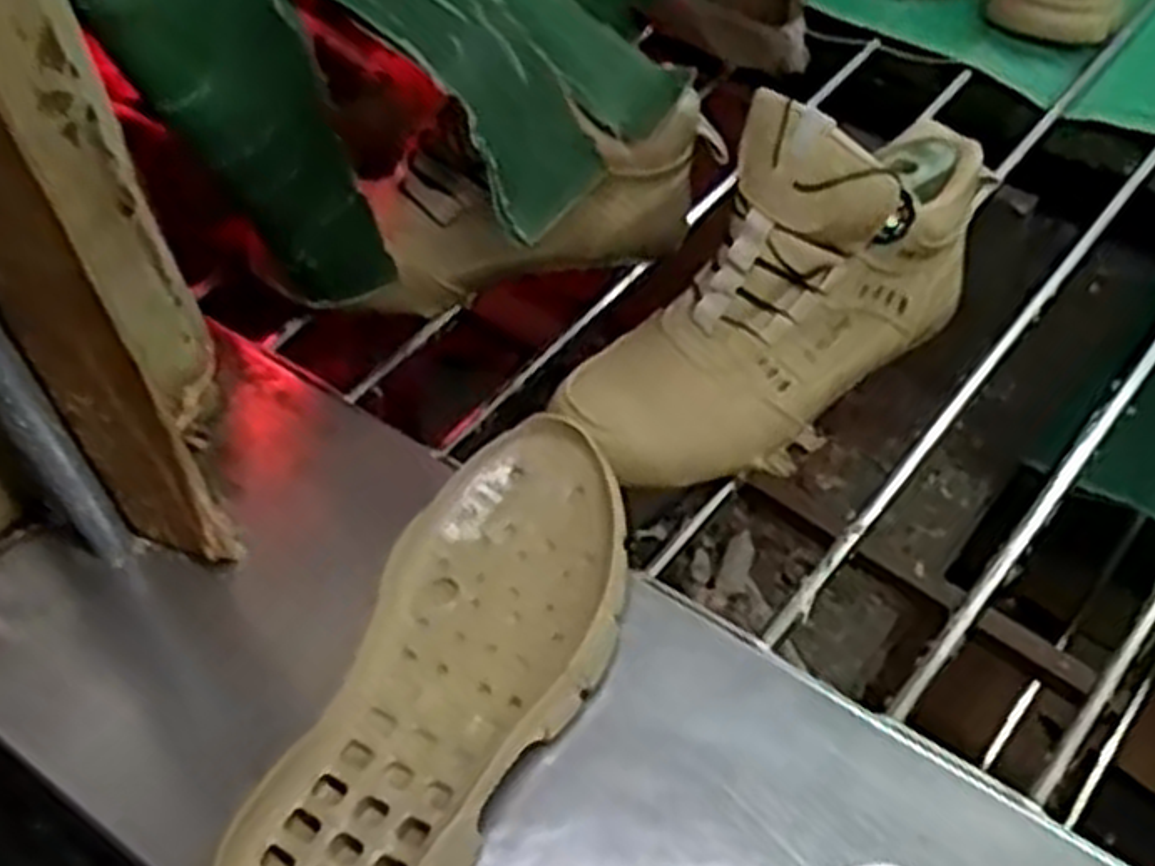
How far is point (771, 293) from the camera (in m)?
0.578
